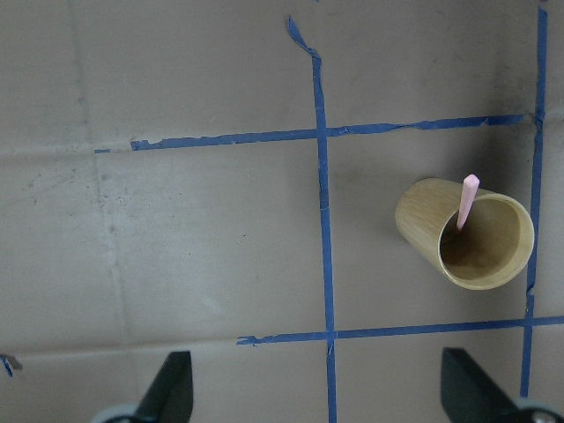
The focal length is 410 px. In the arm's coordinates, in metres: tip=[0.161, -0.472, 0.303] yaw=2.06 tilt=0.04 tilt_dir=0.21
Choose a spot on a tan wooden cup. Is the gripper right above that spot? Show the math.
Tan wooden cup: at (482, 257)
Where the gripper would land: (297, 228)
Gap right in the picture ≈ 0.174 m
Gap up in the picture ≈ -0.018 m
Picture right, in the arm's axes = (cos(yaw), sin(yaw)) = (cos(2.06), sin(2.06)) = (-0.470, 0.883)
Picture up, in the arm's axes = (-sin(yaw), cos(yaw)) = (-0.883, -0.470)
Move = gap right · picture right + gap up · picture up = 0.174 · (-0.470, 0.883) + (-0.018) · (-0.883, -0.470) = (-0.066, 0.162) m
Target = tip + move = (0.161, -0.472) + (-0.066, 0.162) = (0.095, -0.310) m
Length of the move = √((-0.066)² + 0.162²) = 0.175 m
Lined up (within 0.02 m)? 0.175 ≥ 0.02, so no
